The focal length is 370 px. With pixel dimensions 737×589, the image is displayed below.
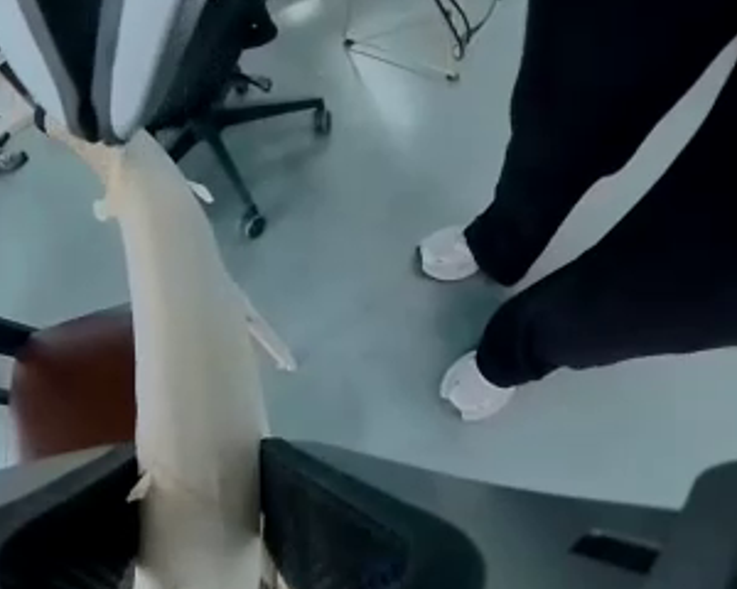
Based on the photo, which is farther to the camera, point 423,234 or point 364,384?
point 423,234

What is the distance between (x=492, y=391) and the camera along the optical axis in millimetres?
742

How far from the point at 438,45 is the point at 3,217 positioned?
1865 millimetres

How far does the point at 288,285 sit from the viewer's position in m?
0.866

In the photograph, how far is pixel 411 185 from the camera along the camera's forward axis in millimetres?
960

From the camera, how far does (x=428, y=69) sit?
1.128 m

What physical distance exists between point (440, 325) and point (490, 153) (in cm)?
48.1

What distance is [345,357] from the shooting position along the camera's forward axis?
2.635 feet

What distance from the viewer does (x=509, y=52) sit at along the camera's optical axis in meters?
1.149

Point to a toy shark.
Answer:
[168, 317]

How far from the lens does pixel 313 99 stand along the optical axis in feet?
3.215

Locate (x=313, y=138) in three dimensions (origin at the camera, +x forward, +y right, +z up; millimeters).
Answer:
(1042, -137, 454)

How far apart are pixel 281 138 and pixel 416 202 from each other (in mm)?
451

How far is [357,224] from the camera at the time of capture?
0.923 m

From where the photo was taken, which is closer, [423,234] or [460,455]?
[460,455]

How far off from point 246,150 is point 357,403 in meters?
0.789

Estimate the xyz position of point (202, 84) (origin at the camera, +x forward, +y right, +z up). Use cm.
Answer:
(56.1, -26.8, 38.6)
